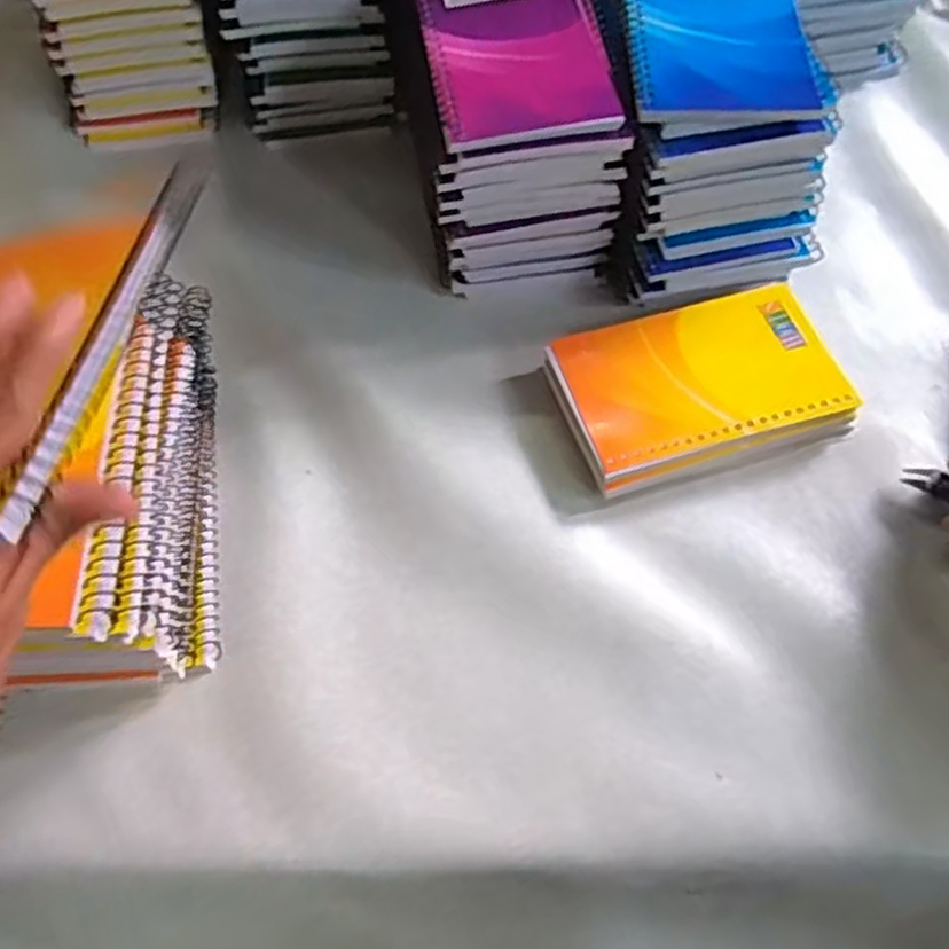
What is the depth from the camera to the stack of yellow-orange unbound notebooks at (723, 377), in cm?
42.5
